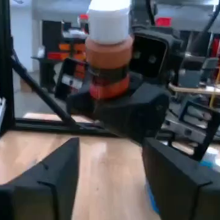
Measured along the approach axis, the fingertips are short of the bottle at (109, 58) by 0.072 m.
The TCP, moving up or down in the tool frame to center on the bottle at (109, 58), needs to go 0.039 m up.
